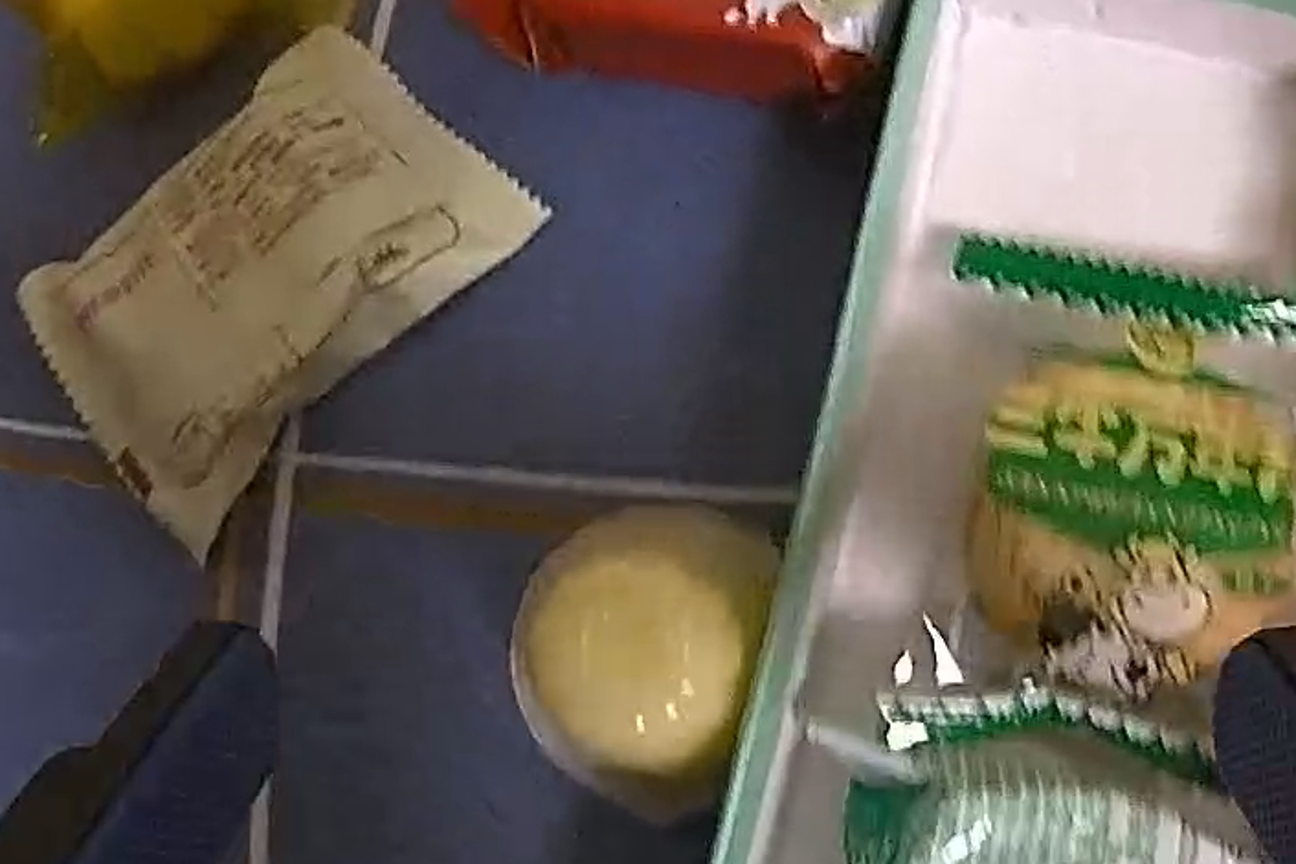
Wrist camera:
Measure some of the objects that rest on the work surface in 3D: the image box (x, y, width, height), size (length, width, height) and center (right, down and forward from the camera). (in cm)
- pale yellow round pastry: [514, 506, 266, 290]; [3.8, 2.9, 3.4]; [0.1, 3.0, 15.7] cm
- beige snack packet: [18, 28, 529, 531]; [8.5, 6.2, 1.7]; [-7.1, -2.8, 19.2] cm

